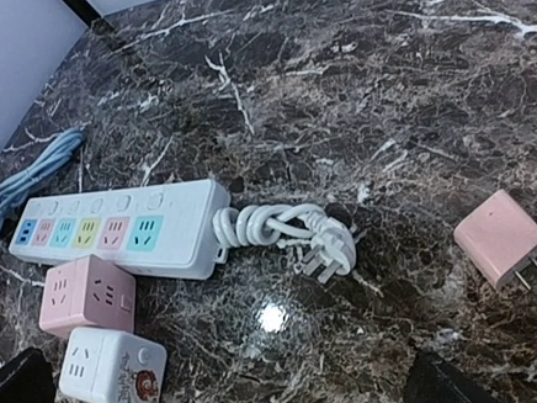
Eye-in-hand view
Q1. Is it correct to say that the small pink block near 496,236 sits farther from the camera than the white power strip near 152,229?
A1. no

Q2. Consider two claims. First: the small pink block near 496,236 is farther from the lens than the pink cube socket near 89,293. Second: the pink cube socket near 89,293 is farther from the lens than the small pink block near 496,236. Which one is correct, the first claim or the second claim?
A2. the second claim

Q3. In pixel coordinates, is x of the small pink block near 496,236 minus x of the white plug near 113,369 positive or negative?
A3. positive

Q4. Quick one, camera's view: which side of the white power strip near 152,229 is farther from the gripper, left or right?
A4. left

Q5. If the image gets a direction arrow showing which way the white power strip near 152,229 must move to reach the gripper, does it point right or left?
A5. right

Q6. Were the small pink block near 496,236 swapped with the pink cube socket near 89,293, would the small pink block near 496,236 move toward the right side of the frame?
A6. no

